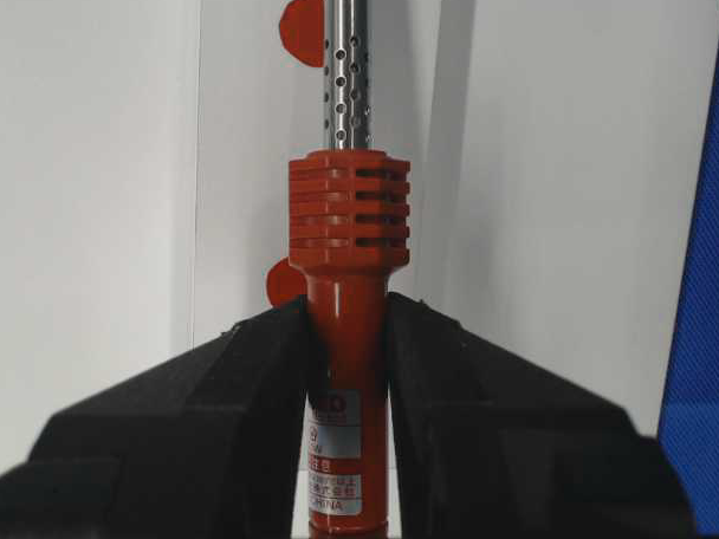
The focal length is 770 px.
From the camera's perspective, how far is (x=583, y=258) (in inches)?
8.42

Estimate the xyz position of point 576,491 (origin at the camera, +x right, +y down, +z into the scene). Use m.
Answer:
(0.020, 0.020, 0.071)

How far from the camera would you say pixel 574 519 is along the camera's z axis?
0.07 metres

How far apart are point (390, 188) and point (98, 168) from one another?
0.08 metres

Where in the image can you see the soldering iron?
(347,228)

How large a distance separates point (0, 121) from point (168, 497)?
0.14 metres

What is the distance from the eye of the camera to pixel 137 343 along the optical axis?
0.20 meters

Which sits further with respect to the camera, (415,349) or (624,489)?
(415,349)

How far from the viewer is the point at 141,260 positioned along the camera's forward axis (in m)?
0.19

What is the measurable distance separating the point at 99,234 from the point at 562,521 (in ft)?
0.50

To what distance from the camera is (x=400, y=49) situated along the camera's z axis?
19.0 cm

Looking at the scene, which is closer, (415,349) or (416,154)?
(415,349)

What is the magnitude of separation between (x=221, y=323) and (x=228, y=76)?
60 mm

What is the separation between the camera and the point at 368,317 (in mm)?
151

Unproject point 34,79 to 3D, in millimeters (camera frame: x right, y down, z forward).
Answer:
(-77, -45, 181)

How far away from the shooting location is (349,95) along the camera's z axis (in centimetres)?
15.5

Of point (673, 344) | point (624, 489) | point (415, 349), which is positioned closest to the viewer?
point (624, 489)

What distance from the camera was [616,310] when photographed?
0.720 ft
